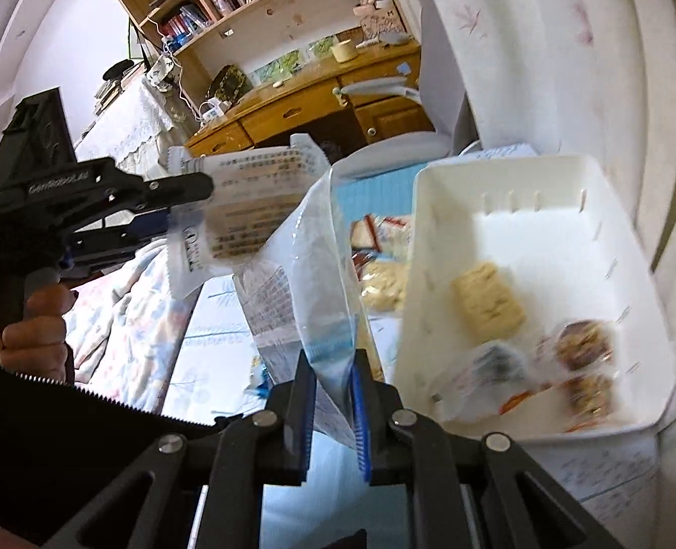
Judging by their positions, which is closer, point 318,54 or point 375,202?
point 375,202

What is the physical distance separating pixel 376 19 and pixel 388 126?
60.2cm

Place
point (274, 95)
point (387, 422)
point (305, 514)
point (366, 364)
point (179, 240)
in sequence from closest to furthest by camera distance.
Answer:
point (387, 422) → point (366, 364) → point (179, 240) → point (305, 514) → point (274, 95)

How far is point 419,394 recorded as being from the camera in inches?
10.78

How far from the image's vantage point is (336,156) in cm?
164.1

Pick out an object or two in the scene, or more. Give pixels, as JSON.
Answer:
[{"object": "clear bag", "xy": [315, 293]}]

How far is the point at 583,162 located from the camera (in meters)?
0.269

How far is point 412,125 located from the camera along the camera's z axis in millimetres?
1157

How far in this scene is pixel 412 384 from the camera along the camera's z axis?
26.3 centimetres

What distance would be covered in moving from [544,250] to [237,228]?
0.342 meters

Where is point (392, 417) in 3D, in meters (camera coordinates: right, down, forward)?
(0.015, 0.039, 0.078)

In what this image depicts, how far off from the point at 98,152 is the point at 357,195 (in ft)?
6.374

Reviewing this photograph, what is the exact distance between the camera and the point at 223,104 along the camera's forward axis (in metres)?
1.377

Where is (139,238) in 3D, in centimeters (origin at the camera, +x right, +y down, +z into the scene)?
(-13.5, -2.5, 17.8)

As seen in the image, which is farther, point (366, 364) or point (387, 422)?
point (366, 364)

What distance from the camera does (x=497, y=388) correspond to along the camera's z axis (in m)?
0.205

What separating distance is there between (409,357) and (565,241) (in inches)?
9.92

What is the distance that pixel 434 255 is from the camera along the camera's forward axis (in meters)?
0.376
